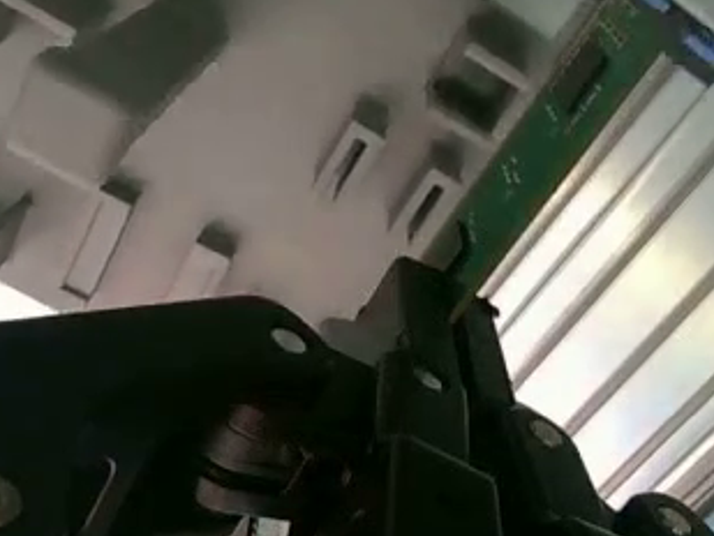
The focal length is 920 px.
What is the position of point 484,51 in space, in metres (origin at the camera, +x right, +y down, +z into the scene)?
(0.045, -0.076, 0.335)

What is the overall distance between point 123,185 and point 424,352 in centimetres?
29.8

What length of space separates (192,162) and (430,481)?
31.8 centimetres

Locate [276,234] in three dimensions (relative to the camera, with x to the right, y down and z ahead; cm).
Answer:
(-3.5, -1.4, 40.7)

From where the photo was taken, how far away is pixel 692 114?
38.0 cm

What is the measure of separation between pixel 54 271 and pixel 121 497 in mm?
342

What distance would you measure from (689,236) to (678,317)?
4.0 centimetres

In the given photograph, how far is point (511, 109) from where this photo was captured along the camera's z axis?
34.9 cm

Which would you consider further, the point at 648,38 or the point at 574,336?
the point at 574,336

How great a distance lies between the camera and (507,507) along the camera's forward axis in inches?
4.54

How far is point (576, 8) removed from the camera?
36.6 cm

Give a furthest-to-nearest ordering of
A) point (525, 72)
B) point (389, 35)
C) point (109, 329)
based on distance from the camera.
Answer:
point (389, 35) → point (525, 72) → point (109, 329)

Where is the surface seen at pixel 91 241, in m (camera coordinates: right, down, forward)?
(-0.116, -0.011, 0.406)

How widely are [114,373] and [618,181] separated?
0.332 meters

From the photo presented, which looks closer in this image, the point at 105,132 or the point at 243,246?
the point at 105,132

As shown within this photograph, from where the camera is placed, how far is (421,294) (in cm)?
14.9

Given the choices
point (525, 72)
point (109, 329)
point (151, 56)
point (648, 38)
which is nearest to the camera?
point (109, 329)

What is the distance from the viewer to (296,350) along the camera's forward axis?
4.54 inches

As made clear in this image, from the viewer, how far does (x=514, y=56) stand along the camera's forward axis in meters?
0.370

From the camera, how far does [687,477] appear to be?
0.455 m

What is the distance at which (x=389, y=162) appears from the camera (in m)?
0.390

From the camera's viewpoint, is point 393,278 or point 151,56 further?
point 151,56

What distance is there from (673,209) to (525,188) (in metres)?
0.262
